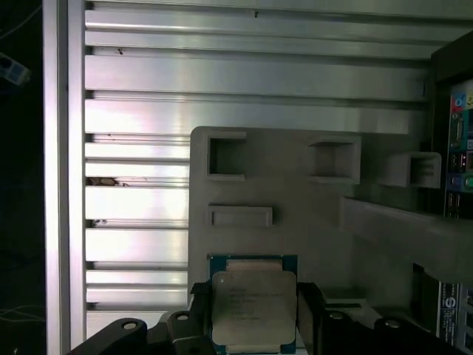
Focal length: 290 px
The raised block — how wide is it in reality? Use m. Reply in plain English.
For the raised block, the width is 0.019 meters.

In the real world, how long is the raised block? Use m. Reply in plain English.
The longest side of the raised block is approximately 0.057 meters.

